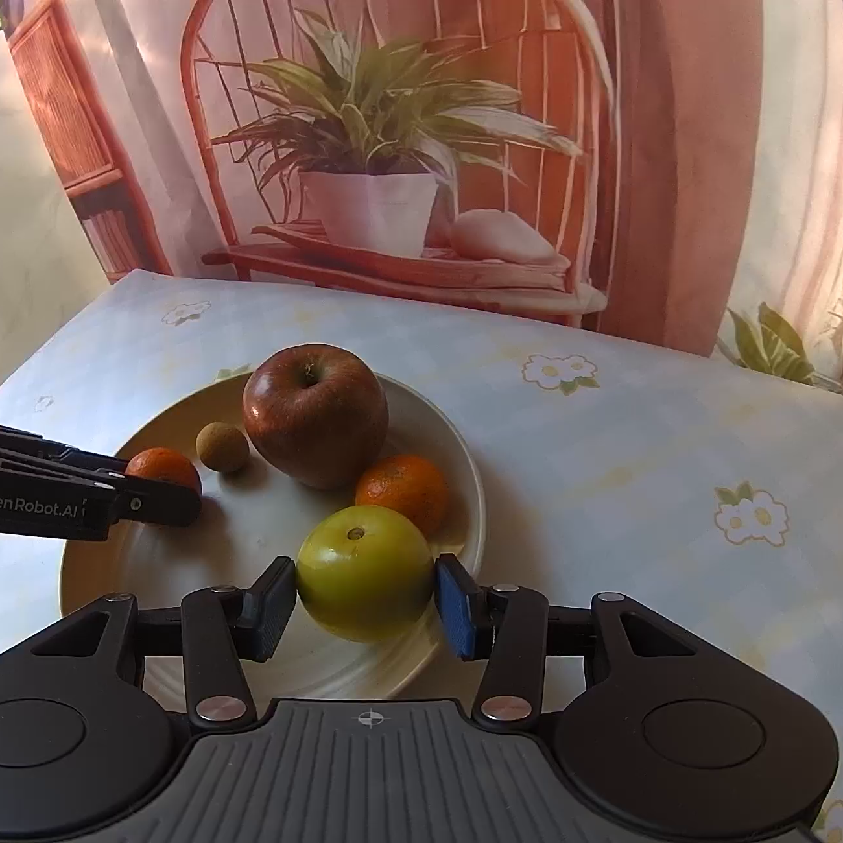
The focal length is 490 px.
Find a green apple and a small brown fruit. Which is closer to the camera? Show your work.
Green apple: pixel (363, 566), depth ~ 12.7 cm
Small brown fruit: pixel (223, 449), depth ~ 23.5 cm
Comparison: 12.7 < 23.5
Closer to the camera: green apple
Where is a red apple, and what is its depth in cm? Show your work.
Position in the image: (313, 402)
Opposite edges: (268, 462), (365, 364)
Size in pixels = sqrt((365 - 268)**2 + (462 - 364)**2) = 138 px
True size ~ 5.9 cm
Distance = focal length * true size / size in pixels = 490 * 5.9 / 138 = 20.9 cm
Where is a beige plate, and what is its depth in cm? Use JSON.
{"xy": [259, 516], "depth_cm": 22.5}
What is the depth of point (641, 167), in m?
0.267
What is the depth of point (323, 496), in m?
0.225
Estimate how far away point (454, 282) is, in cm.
41.7
